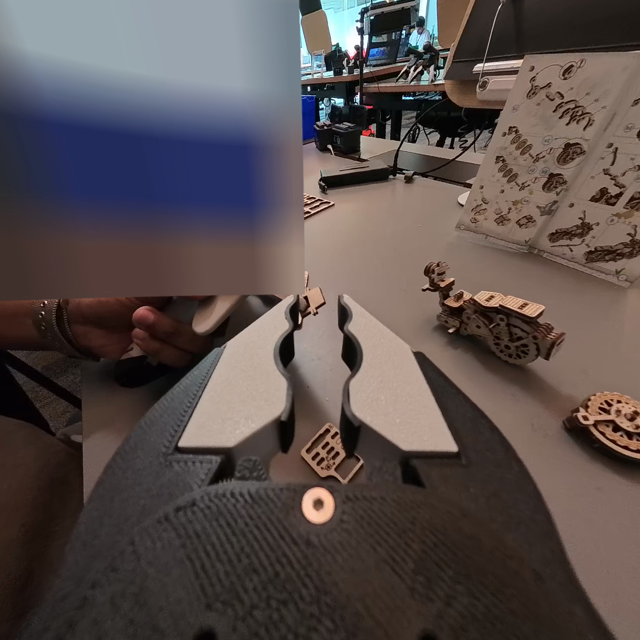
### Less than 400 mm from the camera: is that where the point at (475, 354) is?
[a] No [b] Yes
[b] Yes

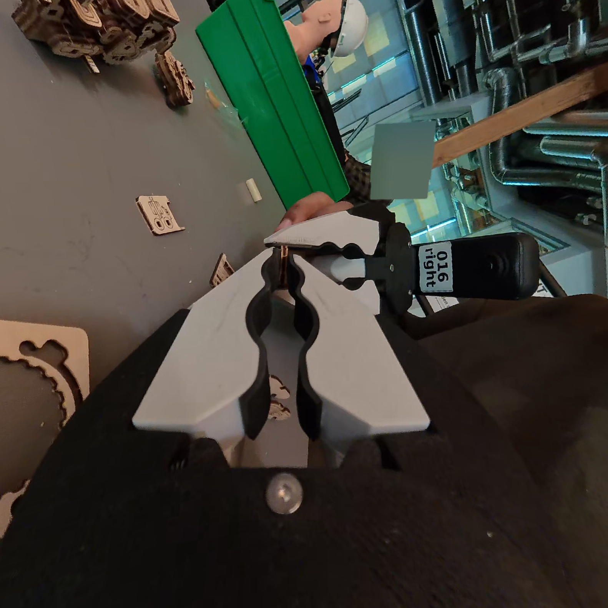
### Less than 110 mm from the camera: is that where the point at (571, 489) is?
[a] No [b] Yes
[a] No

